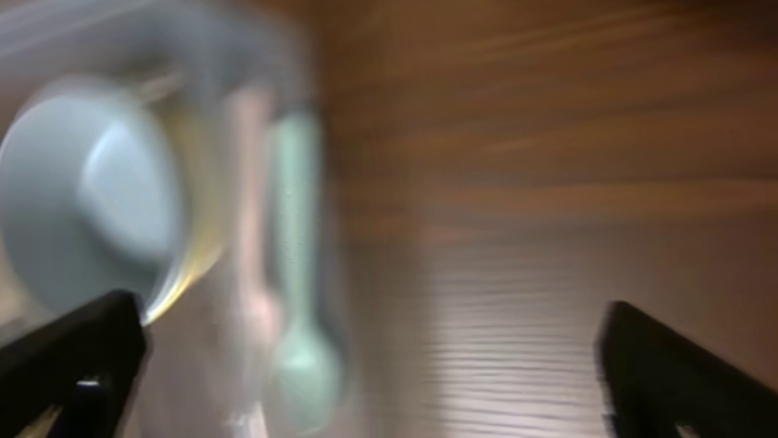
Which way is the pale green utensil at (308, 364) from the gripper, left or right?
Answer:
It's left for the pale green utensil at (308, 364).
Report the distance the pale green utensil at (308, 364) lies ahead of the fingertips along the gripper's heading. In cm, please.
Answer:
Approx. 12.8 cm.
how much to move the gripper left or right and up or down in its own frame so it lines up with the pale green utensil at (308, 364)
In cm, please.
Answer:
You'd move 3.1 cm to the left and 14.5 cm down.
